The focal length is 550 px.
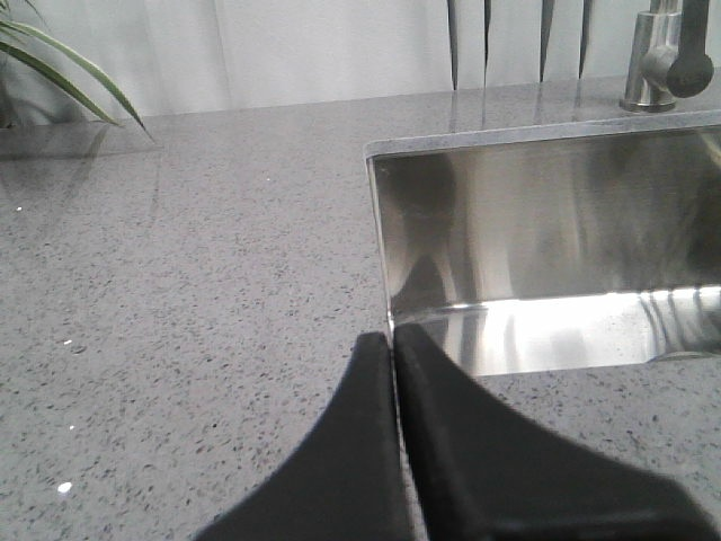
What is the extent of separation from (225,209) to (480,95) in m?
0.367

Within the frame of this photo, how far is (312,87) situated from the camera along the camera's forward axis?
682 millimetres

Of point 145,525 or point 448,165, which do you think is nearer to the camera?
point 145,525

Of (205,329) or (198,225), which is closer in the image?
(205,329)

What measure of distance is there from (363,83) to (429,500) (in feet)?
2.130

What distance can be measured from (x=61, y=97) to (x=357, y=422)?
0.730 m

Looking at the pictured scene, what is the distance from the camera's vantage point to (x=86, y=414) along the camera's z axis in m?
0.242

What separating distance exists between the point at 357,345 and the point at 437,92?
0.622m

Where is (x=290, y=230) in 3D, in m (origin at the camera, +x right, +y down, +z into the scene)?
(-0.040, -0.011, 0.388)

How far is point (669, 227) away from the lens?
1.890 ft

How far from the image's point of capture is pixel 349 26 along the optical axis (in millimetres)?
652

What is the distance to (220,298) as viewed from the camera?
31.6 cm

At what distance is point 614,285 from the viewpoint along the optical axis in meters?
0.604

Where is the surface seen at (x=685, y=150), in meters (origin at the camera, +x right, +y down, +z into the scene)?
(0.316, -0.090, 0.525)

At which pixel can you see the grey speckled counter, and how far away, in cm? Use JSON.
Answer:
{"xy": [169, 282], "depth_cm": 33.5}

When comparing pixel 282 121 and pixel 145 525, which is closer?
pixel 145 525

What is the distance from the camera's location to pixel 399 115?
2.008ft

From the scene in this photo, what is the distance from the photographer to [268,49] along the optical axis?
0.658 m
